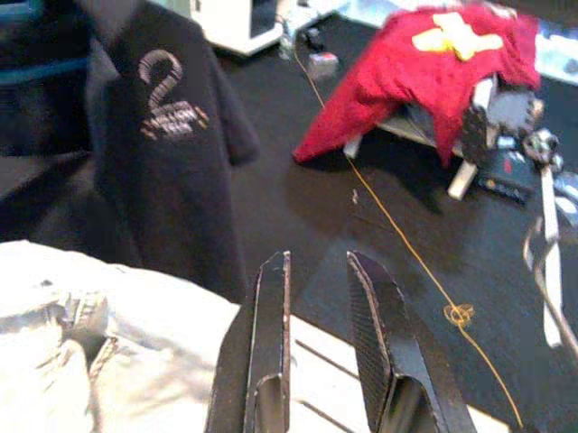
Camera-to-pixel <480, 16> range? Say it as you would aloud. One thousand two hundred ninety-nine millimetres.
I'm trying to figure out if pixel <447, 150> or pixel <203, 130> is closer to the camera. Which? Pixel <203, 130>.
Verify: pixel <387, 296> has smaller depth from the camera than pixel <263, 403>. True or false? False.
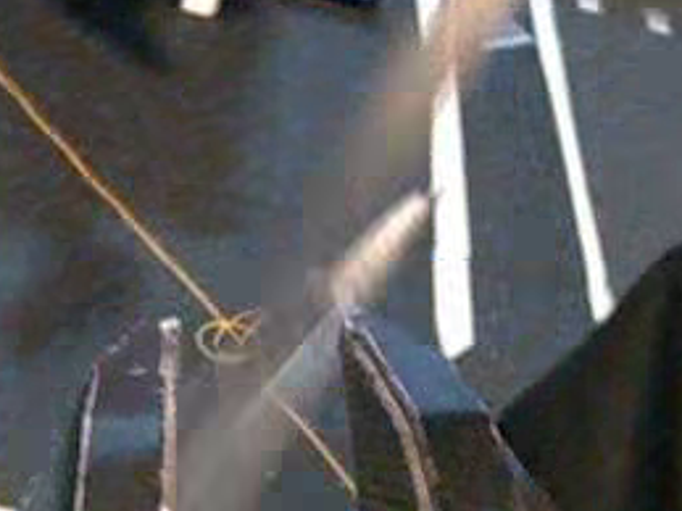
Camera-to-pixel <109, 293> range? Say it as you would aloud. One thousand one hundred thirty-four millimetres.
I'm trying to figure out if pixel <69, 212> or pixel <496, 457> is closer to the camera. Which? Pixel <496, 457>.
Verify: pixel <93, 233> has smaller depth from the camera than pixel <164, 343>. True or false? False.
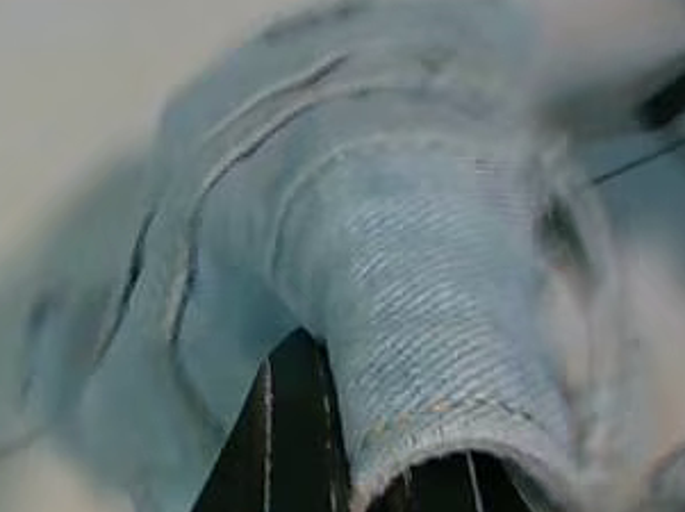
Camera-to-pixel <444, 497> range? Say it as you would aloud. Seventy-six millimetres.
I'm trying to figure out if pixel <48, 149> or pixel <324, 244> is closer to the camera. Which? Pixel <324, 244>.
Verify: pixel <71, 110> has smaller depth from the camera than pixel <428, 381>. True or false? False.
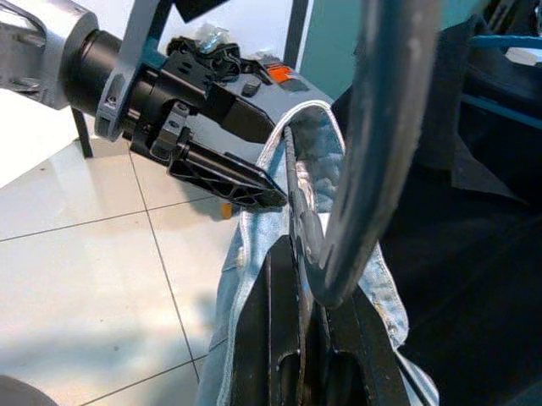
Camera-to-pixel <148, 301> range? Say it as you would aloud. Nine hundred fifty millimetres.
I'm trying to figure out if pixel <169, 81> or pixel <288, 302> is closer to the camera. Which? Pixel <288, 302>.
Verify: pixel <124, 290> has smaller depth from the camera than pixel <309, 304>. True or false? False.
